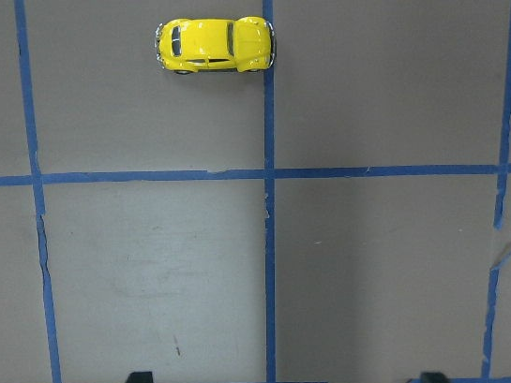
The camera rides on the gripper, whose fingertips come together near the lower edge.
If the end effector should aim straight at the car, what in-plane move is needed?
It needs 0.044 meters to the left and 0.198 meters up.
